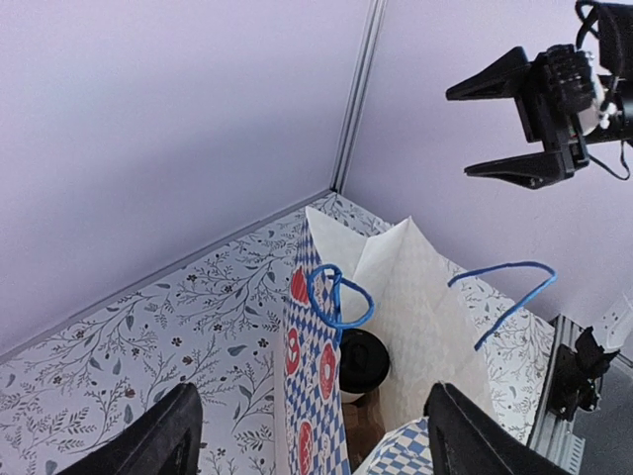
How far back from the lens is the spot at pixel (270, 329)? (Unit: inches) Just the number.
21.8
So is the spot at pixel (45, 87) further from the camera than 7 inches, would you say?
yes
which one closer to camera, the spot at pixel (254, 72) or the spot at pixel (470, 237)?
spot at pixel (254, 72)
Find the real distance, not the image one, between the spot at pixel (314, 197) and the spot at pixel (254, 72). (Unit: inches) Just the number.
16.7
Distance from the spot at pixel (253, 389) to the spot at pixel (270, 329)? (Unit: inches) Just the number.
4.6
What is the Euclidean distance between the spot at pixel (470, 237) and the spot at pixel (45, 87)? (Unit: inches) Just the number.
35.7
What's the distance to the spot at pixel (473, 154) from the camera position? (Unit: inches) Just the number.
28.2
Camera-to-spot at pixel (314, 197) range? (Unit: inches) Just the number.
36.5
